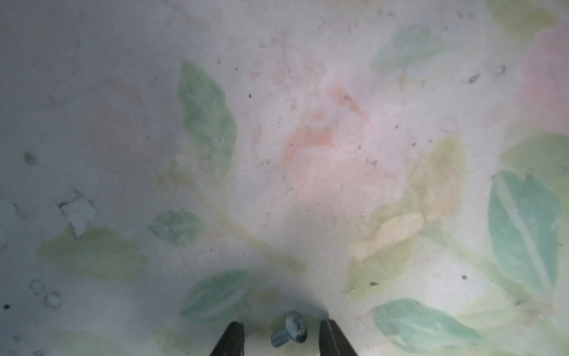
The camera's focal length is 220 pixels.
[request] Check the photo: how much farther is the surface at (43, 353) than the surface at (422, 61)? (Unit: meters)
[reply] approx. 0.022 metres
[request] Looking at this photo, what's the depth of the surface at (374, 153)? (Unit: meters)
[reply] approx. 0.081 metres
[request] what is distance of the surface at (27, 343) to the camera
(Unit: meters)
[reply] approx. 0.098 metres
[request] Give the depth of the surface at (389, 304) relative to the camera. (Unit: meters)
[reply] approx. 0.091 metres
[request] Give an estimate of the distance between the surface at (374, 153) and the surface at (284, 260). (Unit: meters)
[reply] approx. 0.051 metres
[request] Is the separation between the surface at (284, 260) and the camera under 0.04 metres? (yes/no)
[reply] no
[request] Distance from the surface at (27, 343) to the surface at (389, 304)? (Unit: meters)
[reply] approx. 0.166 metres
